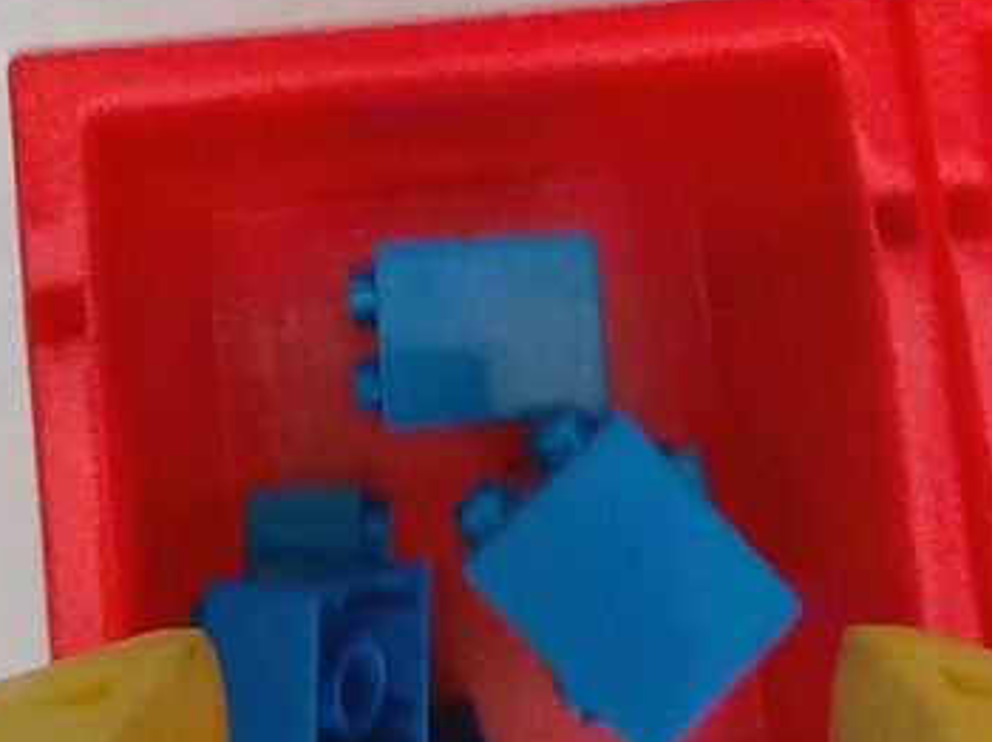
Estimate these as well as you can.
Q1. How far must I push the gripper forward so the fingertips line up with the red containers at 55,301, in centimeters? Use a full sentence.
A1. To be level with the red containers at 55,301, the gripper must still advance 5.4 centimeters.

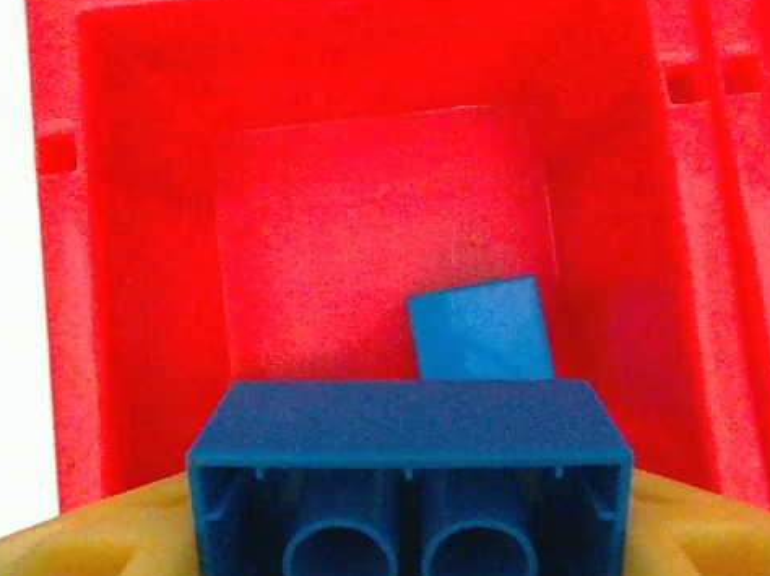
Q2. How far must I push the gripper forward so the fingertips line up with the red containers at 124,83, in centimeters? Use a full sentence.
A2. To be level with the red containers at 124,83, the gripper must still advance 6.0 centimeters.

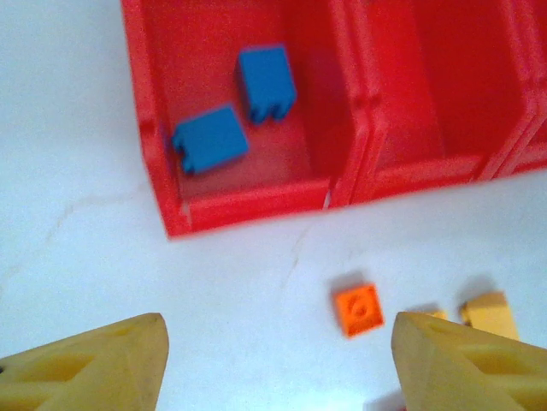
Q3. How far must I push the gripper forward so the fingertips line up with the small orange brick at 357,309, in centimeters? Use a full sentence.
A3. To be level with the small orange brick at 357,309, the gripper must still advance 12.1 centimeters.

